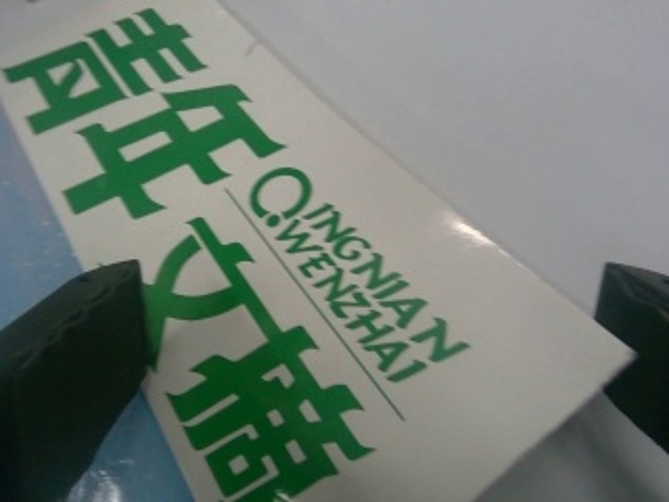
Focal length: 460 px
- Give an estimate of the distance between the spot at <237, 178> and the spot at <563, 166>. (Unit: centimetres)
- 8.8 cm.
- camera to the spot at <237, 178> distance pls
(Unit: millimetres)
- 115 mm.
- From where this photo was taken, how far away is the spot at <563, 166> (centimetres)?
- 12.5 cm.
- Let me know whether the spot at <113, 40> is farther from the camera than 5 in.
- Yes.
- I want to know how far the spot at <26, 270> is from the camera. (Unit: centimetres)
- 10.6 cm.
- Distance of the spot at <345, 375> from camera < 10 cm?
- Yes.
